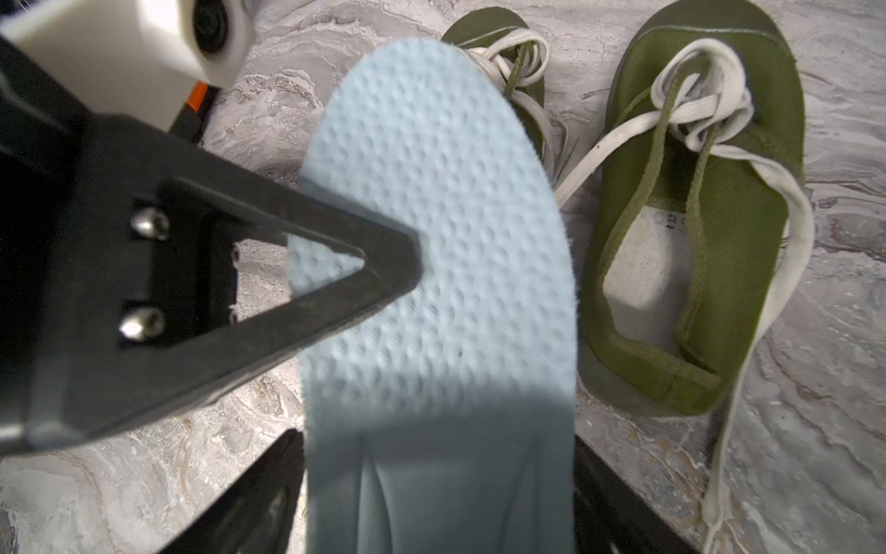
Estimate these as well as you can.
[request] What move in the plane normal to the approach direction makes the tool tip face the insole at <441, 387> head-on?
[reply] right by 3mm, up by 25mm
